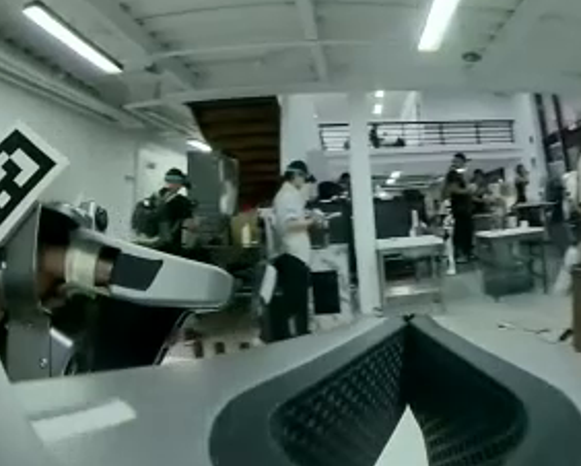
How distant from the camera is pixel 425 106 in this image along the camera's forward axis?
418.0cm

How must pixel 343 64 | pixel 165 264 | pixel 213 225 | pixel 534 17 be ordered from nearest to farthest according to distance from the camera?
1. pixel 165 264
2. pixel 534 17
3. pixel 343 64
4. pixel 213 225

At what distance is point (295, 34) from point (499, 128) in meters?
3.35

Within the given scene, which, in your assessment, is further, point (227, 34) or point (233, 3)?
point (227, 34)

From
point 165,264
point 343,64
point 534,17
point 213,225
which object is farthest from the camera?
point 213,225

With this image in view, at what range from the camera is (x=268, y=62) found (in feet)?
11.47

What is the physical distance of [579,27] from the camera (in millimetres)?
1745

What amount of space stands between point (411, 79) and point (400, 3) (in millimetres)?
1379

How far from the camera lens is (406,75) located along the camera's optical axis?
3.37m

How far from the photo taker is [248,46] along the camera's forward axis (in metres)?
2.85

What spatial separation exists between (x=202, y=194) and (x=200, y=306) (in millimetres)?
4166

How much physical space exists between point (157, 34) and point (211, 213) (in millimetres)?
2136

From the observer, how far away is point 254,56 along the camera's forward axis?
132.00 inches

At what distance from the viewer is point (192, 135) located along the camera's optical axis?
18.491ft

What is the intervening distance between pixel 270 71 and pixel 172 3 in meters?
1.53

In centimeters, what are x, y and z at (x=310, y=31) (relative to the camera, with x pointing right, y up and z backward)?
(6.4, 175.1, -246.0)

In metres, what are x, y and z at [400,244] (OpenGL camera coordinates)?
(1.211, -0.158, -3.413)

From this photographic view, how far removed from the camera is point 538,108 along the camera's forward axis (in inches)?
133.08

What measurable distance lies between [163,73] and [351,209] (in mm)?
2690

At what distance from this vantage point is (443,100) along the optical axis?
406.2 cm

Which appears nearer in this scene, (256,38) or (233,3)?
(233,3)

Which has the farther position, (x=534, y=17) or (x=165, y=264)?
(x=534, y=17)

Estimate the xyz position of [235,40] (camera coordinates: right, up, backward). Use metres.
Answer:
(-0.695, 1.940, -3.017)
